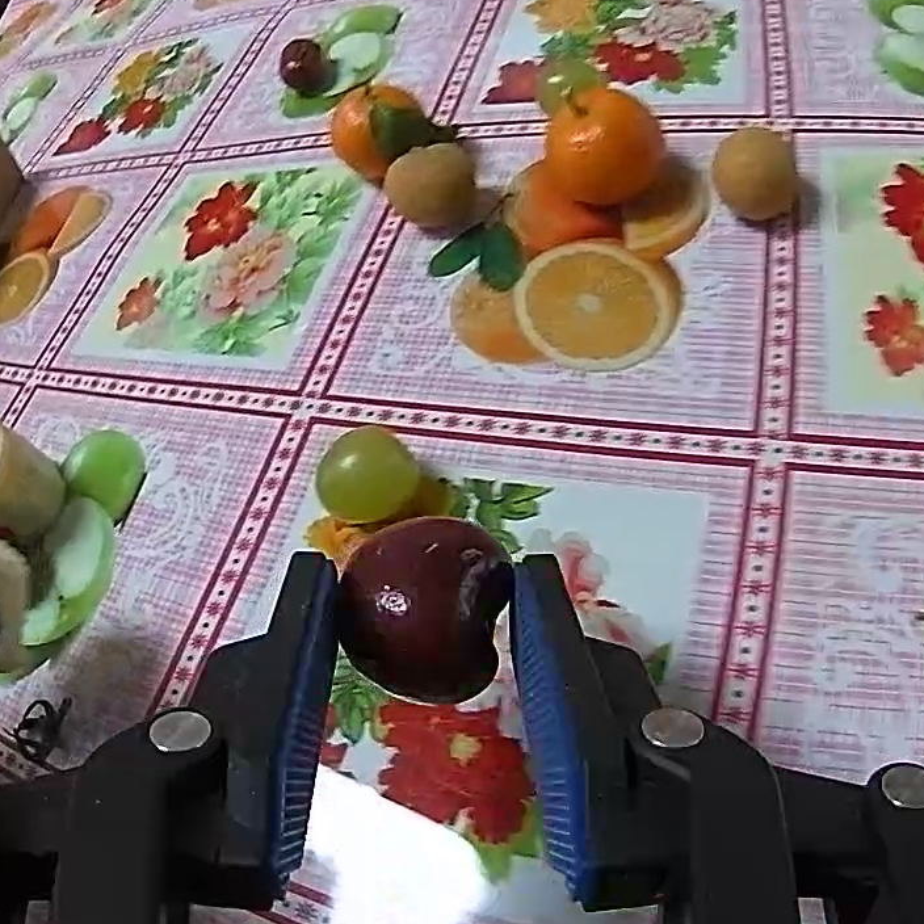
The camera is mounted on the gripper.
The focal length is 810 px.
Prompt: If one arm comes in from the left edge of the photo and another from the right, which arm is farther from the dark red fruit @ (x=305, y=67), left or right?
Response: right

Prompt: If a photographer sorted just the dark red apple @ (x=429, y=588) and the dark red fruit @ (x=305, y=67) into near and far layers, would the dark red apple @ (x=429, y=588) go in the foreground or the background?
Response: the foreground

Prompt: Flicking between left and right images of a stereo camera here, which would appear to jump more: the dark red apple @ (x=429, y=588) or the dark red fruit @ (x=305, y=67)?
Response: the dark red apple

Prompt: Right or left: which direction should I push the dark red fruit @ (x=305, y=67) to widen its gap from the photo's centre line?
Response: left

